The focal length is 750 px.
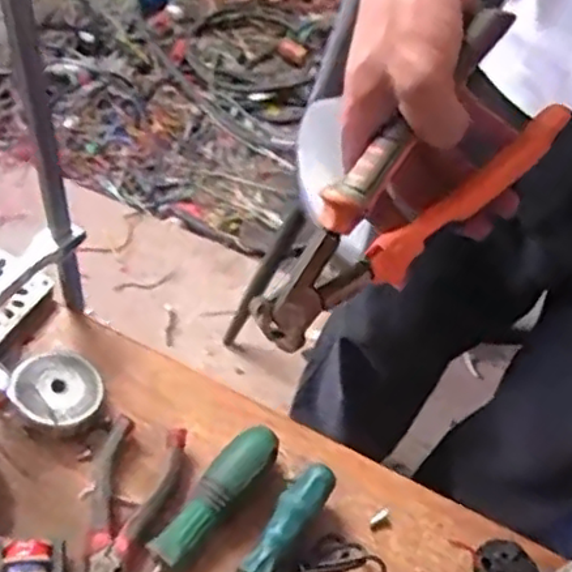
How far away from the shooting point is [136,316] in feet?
4.387

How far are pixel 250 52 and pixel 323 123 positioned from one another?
91.8cm

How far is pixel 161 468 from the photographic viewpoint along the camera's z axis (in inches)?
19.72

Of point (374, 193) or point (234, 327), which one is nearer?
point (374, 193)

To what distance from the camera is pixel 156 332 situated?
1346 mm

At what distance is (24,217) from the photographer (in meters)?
1.439

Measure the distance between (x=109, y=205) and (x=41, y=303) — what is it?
95.9 centimetres

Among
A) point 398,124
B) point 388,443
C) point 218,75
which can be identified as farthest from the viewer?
point 218,75

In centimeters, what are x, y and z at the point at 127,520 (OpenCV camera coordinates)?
(-10.2, 15.0, 46.8)

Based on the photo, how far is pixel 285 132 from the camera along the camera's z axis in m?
1.726

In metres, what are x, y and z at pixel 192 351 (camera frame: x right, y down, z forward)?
(-0.167, 0.117, 1.318)

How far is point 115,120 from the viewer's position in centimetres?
164.9

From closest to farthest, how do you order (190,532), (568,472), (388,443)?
(190,532)
(568,472)
(388,443)

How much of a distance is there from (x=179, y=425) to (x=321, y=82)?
716 mm

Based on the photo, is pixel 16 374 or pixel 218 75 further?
pixel 218 75

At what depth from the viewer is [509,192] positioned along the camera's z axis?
0.409 meters

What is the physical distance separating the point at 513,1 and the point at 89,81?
1349 millimetres

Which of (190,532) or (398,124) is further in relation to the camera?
(190,532)

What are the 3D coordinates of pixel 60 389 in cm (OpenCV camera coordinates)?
(-15.4, 7.1, 50.0)

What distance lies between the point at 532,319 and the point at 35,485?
0.498 m

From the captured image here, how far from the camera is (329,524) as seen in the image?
0.498m

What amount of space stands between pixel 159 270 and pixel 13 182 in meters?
0.353

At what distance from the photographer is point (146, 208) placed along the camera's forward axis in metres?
1.510
